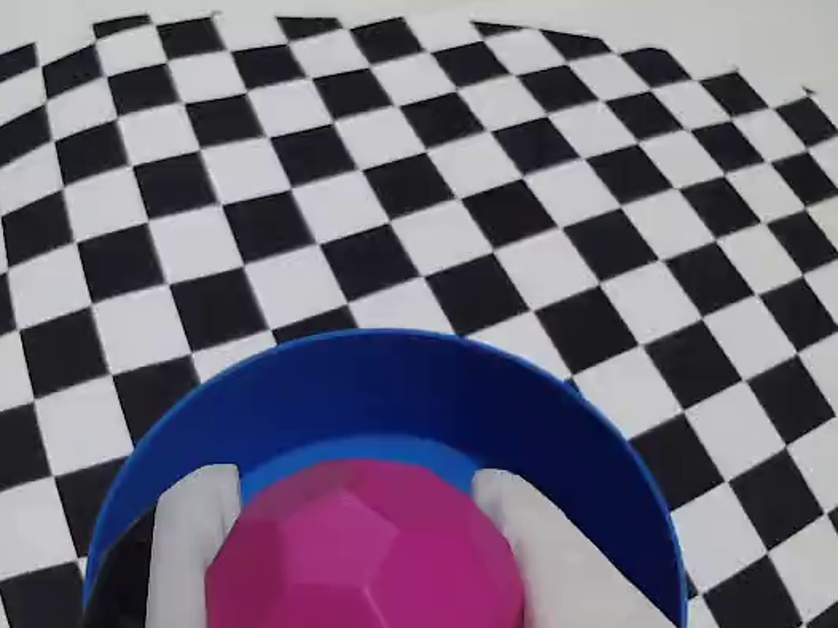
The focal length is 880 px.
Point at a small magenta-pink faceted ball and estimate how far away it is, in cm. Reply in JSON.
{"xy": [365, 588], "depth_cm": 7.5}
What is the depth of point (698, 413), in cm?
19.6
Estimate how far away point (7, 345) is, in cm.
19.8
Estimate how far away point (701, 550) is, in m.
0.178
